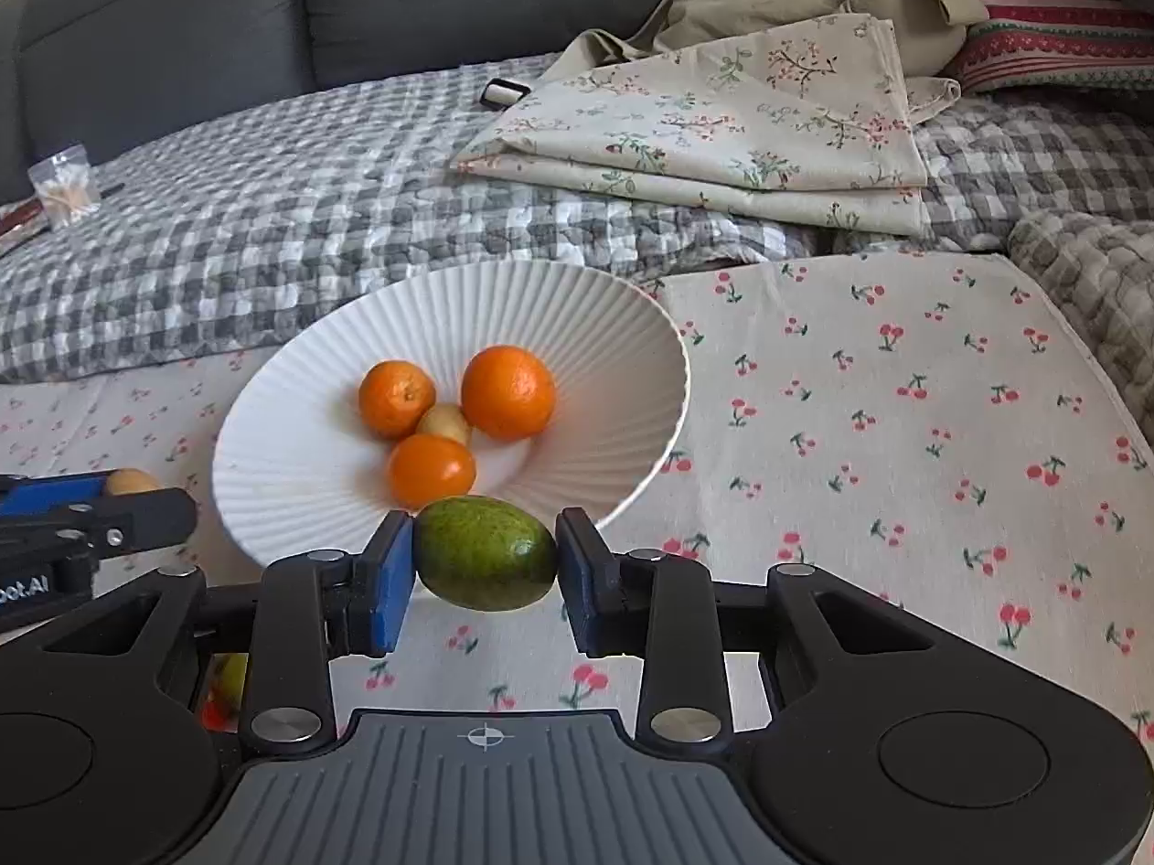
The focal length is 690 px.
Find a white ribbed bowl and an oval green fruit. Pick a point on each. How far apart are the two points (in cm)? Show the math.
White ribbed bowl: at (295, 465), depth ≈ 30.9 cm
Oval green fruit: at (484, 552), depth ≈ 12.5 cm
Gap in the image plane ≈ 9.0 cm
Depth gap = 30.9 − 12.5 = 18.4 cm
Total distance = √(gap in the image plane² + depth gap²) = √(9.0² + 18.4²) = 20.5 cm
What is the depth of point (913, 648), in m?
0.065
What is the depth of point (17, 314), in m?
0.499
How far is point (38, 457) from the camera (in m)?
0.410
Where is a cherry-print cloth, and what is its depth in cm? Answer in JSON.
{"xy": [905, 424], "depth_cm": 25.6}
